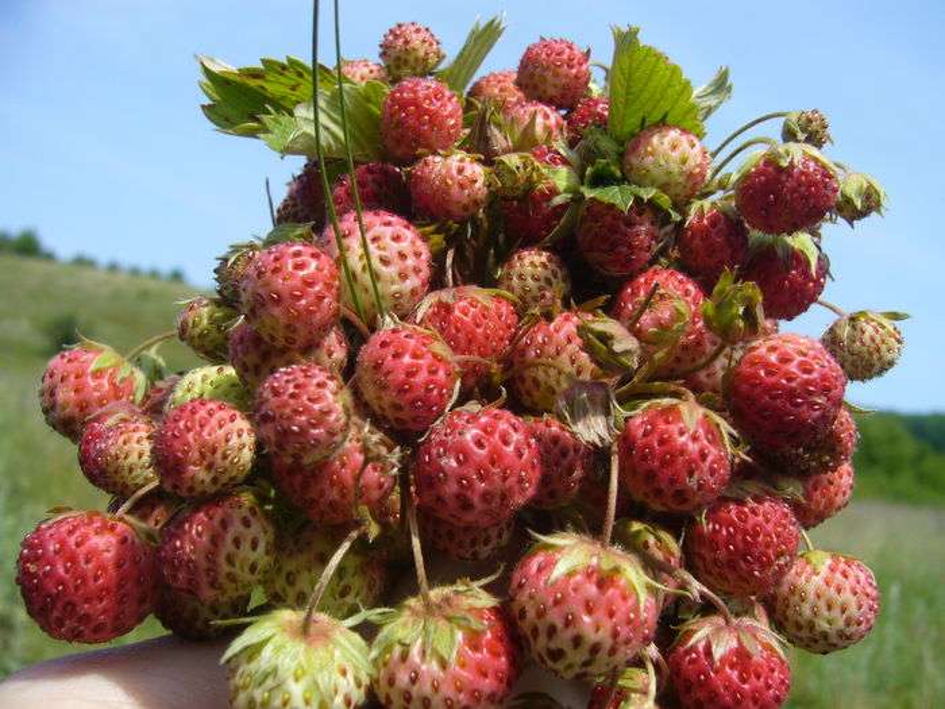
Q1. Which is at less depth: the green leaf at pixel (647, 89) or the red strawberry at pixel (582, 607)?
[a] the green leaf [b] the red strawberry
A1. b

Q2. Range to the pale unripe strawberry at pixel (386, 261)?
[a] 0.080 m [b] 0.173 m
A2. b

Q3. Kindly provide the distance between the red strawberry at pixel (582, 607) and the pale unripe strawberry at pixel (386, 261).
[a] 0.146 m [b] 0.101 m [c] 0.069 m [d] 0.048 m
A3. d

